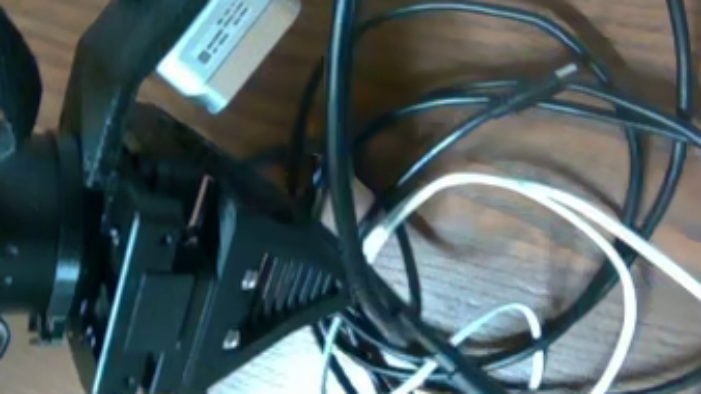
> Which is at less depth: point <675, 139> or point <7, 142>?
point <7, 142>
> Can you measure point <44, 231> to point <79, 71>?
about 5.1 centimetres
> the depth at point <146, 256>?
about 17.5 centimetres
